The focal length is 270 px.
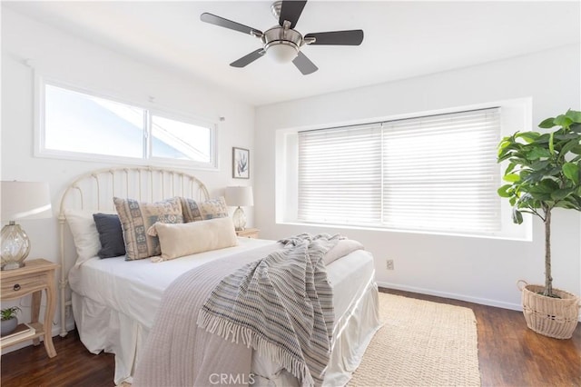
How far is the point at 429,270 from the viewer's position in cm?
324

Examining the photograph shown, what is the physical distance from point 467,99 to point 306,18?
2.06m

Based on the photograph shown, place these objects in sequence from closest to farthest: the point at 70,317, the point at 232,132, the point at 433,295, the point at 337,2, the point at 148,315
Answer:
1. the point at 148,315
2. the point at 337,2
3. the point at 70,317
4. the point at 433,295
5. the point at 232,132

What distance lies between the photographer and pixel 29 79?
7.14 ft

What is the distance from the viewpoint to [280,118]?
168 inches

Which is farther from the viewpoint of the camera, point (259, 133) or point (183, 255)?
point (259, 133)

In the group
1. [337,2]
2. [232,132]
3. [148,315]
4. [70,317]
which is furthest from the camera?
[232,132]

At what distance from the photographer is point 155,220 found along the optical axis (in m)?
2.30

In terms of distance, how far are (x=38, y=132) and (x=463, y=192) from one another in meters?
4.24

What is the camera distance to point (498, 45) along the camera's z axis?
8.46ft

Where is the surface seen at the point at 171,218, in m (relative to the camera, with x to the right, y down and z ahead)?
(-1.05, 0.22, 2.41)

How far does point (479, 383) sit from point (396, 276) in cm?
174

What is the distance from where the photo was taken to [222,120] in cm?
387

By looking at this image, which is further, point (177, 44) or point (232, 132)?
point (232, 132)

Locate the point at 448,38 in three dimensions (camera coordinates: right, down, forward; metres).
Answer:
(1.40, -1.38, 2.45)

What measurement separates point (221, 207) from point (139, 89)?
1.52 metres

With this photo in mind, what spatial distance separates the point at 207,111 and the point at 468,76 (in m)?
3.14

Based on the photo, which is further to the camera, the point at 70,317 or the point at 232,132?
the point at 232,132

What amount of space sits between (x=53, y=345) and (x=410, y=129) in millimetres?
4123

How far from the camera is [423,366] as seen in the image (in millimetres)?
1880

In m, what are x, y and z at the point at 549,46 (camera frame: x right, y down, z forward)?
(2.47, -1.40, 2.62)

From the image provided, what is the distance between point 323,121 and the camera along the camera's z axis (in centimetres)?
391

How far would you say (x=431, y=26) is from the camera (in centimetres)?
228
